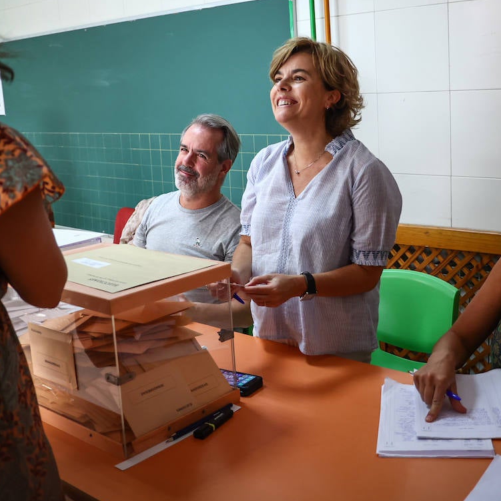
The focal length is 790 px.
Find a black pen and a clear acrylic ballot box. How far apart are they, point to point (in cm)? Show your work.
Black pen: at (195, 425), depth ≈ 149.3 cm
Clear acrylic ballot box: at (133, 348), depth ≈ 143.6 cm
Gap in the image plane ≈ 18.8 cm
Depth gap = 149.3 − 143.6 = 5.7 cm
Total distance = √(gap in the image plane² + depth gap²) = √(18.8² + 5.7²) = 19.6 cm
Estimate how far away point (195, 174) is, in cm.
240.1
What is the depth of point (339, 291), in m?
1.837
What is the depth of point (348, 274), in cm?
184.6
